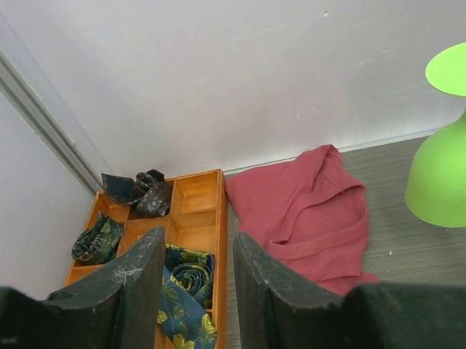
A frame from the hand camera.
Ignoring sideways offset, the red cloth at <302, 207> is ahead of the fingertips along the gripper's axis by 21.8 cm.
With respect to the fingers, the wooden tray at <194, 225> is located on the left.
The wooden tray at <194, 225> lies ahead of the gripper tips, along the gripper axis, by 23.4 cm.
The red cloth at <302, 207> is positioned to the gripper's right.
